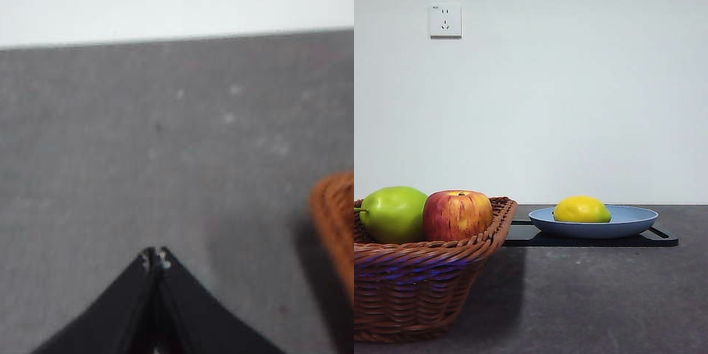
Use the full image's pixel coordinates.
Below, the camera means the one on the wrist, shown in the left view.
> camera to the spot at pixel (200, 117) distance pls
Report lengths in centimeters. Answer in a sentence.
The spot at pixel (200, 117) is at a depth of 54.9 centimetres.
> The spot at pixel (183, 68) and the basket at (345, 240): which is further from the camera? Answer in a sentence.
Seen from the camera, of the spot at pixel (183, 68) and the basket at (345, 240) the further one is the spot at pixel (183, 68).
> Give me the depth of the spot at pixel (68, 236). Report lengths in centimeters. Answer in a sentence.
In camera coordinates, the spot at pixel (68, 236) has a depth of 39.2 centimetres.
